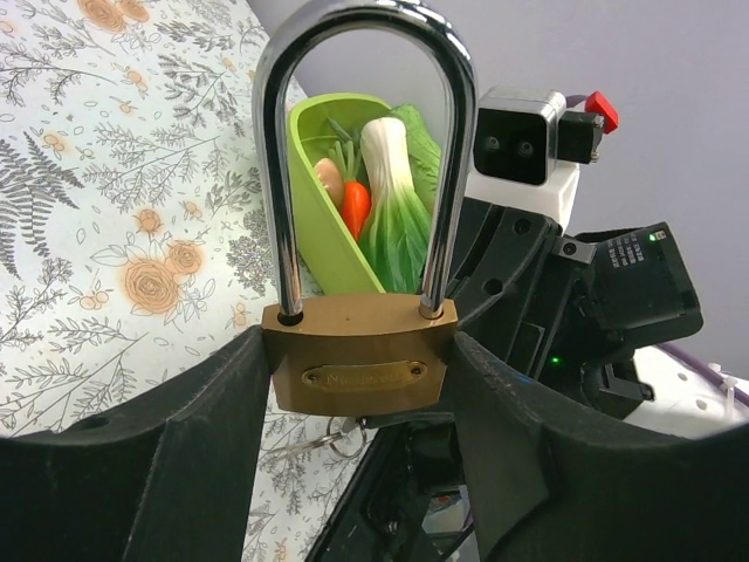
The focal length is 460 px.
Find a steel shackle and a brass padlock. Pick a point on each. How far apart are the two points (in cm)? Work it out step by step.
Steel shackle: pixel (318, 20), depth ≈ 8.0 cm
Brass padlock: pixel (346, 354), depth ≈ 13.1 cm
Offset across the image ≈ 6.6 cm
Depth offset = 13.1 - 8.0 = 5.1 cm
Total distance = √(offset across the image² + depth offset²) = √(6.6² + 5.1²) = 8.3 cm
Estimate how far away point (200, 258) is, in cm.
38.3
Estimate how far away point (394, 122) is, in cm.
50.9
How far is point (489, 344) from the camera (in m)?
0.217
